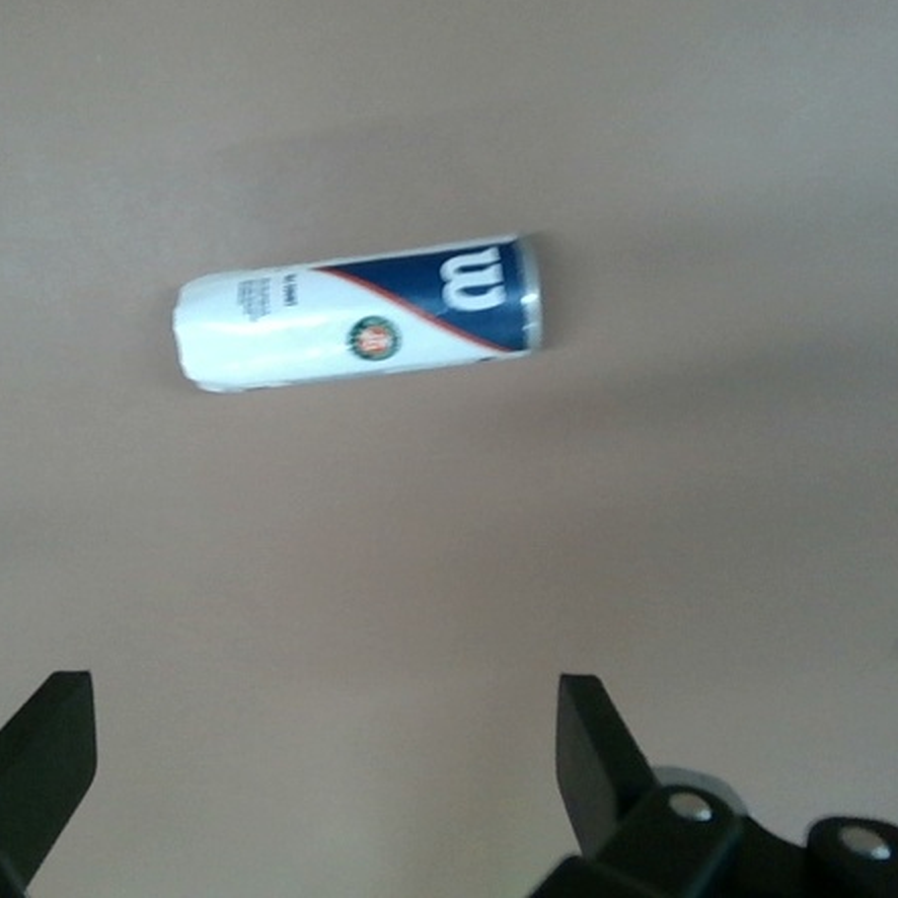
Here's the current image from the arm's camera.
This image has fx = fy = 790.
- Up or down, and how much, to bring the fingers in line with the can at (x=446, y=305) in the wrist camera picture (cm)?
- About 10.2 cm up.
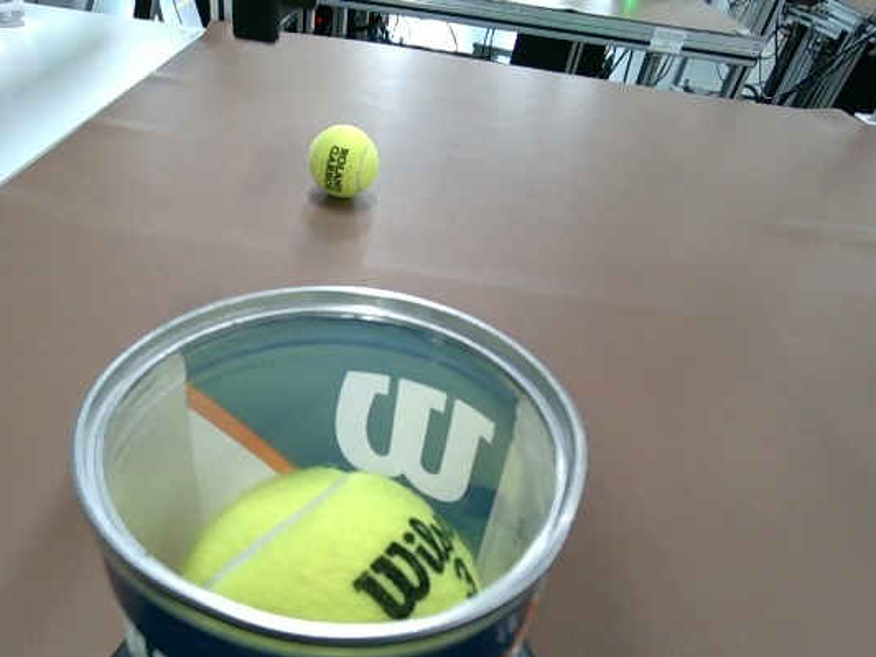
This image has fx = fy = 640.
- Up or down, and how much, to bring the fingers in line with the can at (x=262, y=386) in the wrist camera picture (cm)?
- About 6.8 cm up.
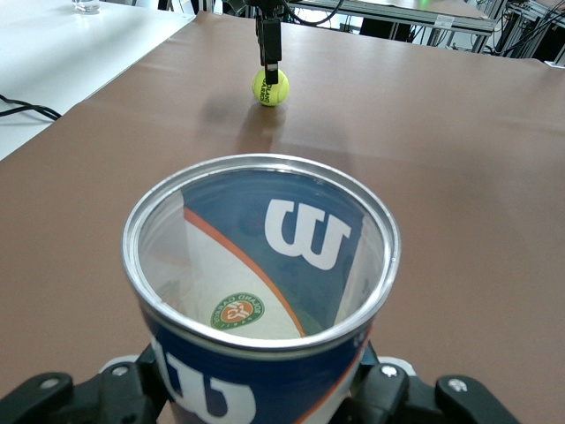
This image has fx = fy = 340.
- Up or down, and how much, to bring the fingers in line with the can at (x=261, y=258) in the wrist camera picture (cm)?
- About 4.3 cm up.
